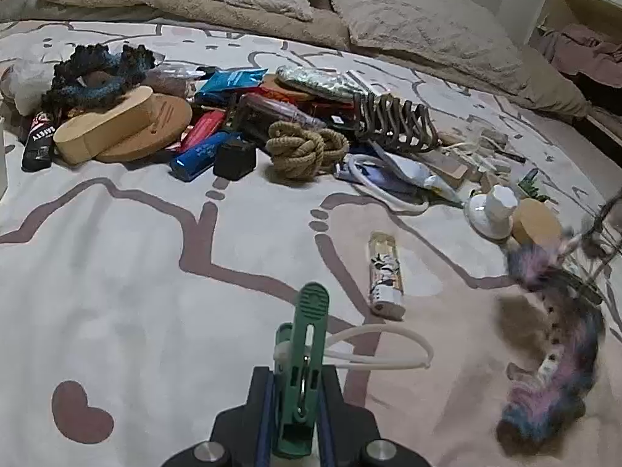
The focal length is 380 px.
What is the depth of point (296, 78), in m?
0.382
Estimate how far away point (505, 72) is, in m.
0.921
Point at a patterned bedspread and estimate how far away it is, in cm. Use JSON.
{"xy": [118, 302], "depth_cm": 16.9}
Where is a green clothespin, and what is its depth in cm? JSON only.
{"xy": [296, 375], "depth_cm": 10.8}
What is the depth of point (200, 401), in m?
0.145
